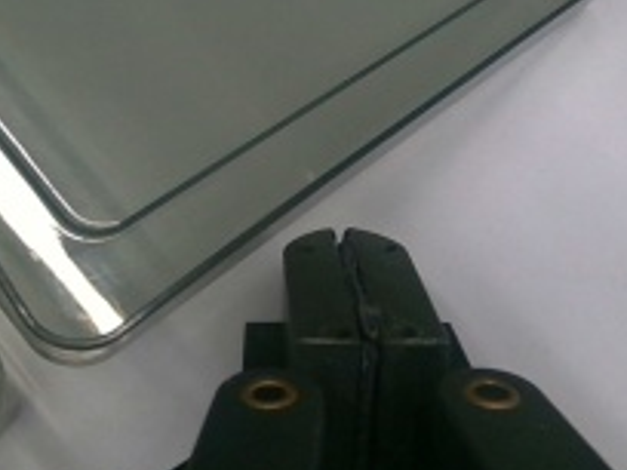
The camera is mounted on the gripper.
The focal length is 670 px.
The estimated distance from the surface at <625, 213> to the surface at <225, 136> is 80mm.
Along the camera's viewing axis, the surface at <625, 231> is 133mm out.
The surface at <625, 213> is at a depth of 134mm.
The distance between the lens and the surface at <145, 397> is 104mm.
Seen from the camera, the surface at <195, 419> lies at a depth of 105mm.
